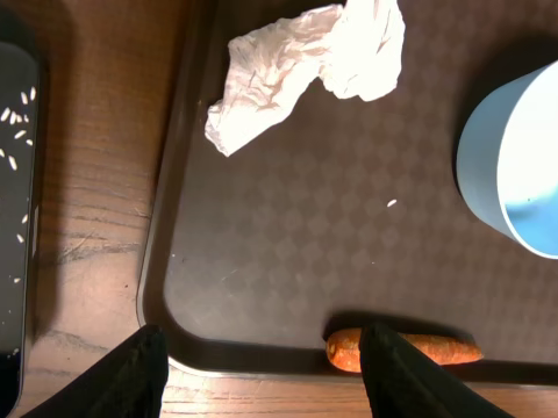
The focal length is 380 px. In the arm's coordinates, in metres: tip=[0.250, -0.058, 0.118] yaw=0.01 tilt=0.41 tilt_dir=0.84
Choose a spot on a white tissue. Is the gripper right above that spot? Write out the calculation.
White tissue: at (336, 45)
Spot straight below the gripper: (196, 234)
Gap right in the picture ≈ 0.063 m
Gap up in the picture ≈ 0.097 m
Picture right, in the arm's axes = (cos(yaw), sin(yaw)) = (cos(0.01), sin(0.01)) = (1.000, 0.010)
Picture up, in the arm's axes = (-sin(yaw), cos(yaw)) = (-0.010, 1.000)
Move = gap right · picture right + gap up · picture up = 0.063 · (1.000, 0.010) + 0.097 · (-0.010, 1.000) = (0.062, 0.098) m
Goal = tip + move = (0.250, -0.058) + (0.062, 0.098) = (0.312, 0.040) m
Length of the move = √(0.062² + 0.098²) = 0.116 m
Lined up (within 0.02 m)? 0.116 ≥ 0.02, so no
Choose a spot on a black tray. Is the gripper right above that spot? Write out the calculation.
Black tray: at (285, 260)
Spot straight below the gripper: (196, 234)
Gap right in the picture ≈ 0.054 m
Gap up in the picture ≈ -0.020 m
Picture right, in the arm's axes = (cos(yaw), sin(yaw)) = (cos(0.01), sin(0.01)) = (1.000, 0.010)
Picture up, in the arm's axes = (-sin(yaw), cos(yaw)) = (-0.010, 1.000)
Move = gap right · picture right + gap up · picture up = 0.054 · (1.000, 0.010) + (-0.020) · (-0.010, 1.000) = (0.054, -0.019) m
Goal = tip + move = (0.250, -0.058) + (0.054, -0.019) = (0.304, -0.077) m
Length of the move = √(0.054² + (-0.019)²) = 0.057 m
Lined up (within 0.02 m)? 0.057 ≥ 0.02, so no
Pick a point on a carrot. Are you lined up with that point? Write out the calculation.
Carrot: at (450, 352)
Spot straight below the gripper: (196, 234)
Gap right in the picture ≈ 0.170 m
Gap up in the picture ≈ -0.089 m
Picture right, in the arm's axes = (cos(yaw), sin(yaw)) = (cos(0.01), sin(0.01)) = (1.000, 0.010)
Picture up, in the arm's axes = (-sin(yaw), cos(yaw)) = (-0.010, 1.000)
Move = gap right · picture right + gap up · picture up = 0.170 · (1.000, 0.010) + (-0.089) · (-0.010, 1.000) = (0.171, -0.087) m
Goal = tip + move = (0.250, -0.058) + (0.171, -0.087) = (0.421, -0.145) m
Length of the move = √(0.171² + (-0.087)²) = 0.192 m
Lined up (within 0.02 m)? 0.192 ≥ 0.02, so no
